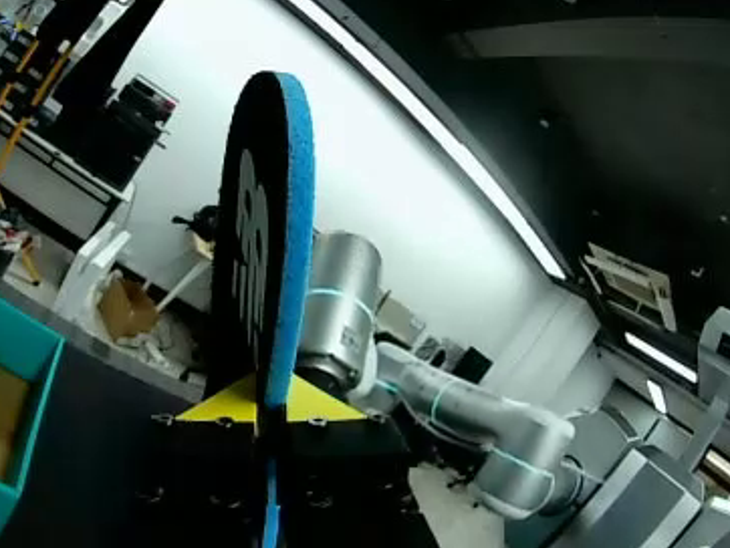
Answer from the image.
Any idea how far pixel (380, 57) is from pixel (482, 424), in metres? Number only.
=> 2.75
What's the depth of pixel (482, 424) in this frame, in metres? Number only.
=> 0.66
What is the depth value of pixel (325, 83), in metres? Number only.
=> 3.06
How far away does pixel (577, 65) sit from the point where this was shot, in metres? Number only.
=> 2.60
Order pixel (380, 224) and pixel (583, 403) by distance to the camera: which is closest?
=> pixel (380, 224)
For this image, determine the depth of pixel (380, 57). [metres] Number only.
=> 2.76
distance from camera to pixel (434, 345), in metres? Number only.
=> 3.18
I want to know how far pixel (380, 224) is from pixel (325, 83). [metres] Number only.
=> 1.29
